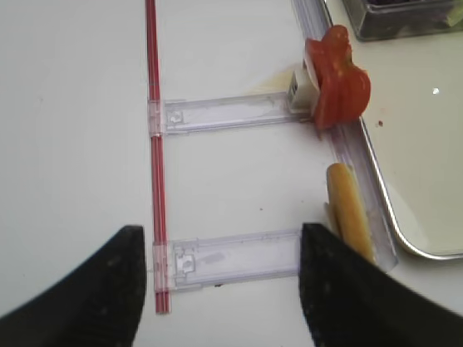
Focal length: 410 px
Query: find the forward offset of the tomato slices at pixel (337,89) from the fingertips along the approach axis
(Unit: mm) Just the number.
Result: 225
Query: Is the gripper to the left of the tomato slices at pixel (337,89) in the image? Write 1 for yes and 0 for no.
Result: 1
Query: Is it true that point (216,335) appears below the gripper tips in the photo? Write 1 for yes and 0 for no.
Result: 1
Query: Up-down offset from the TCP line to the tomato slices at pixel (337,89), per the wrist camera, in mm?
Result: up 2
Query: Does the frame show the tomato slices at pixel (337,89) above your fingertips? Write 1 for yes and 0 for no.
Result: 1
